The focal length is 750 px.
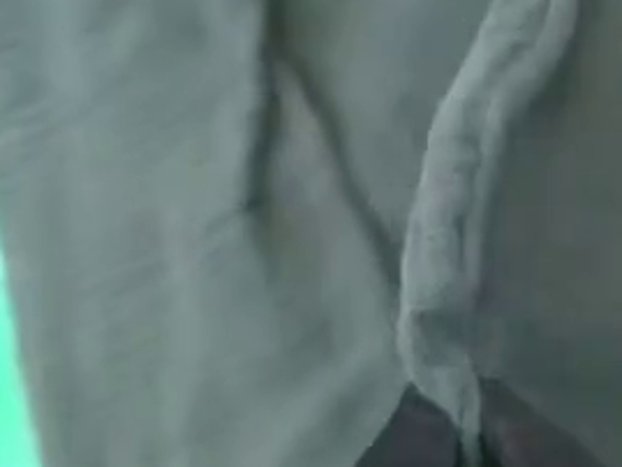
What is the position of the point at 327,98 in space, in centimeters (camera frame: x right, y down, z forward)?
(0.6, -4.5, 25.8)

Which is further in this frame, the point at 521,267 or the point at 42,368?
the point at 42,368

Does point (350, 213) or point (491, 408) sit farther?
point (350, 213)

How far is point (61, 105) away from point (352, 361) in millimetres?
169

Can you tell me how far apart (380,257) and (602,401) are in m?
0.08

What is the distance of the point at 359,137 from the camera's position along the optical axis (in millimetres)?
250

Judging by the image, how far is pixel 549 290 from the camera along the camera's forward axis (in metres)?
0.21

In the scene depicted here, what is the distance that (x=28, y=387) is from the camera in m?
0.31

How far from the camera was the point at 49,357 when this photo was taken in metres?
0.31

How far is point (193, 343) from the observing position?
0.877ft

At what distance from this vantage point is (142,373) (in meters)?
0.28

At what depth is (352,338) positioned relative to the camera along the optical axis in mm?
238

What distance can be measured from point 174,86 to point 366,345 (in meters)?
0.12

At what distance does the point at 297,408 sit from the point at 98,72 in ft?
0.52

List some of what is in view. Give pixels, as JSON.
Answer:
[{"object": "olive garment", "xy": [449, 324]}]

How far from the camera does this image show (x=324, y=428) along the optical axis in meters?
0.24

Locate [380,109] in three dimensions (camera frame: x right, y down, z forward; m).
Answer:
(0.023, -0.040, 0.249)

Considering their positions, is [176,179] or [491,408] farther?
[176,179]
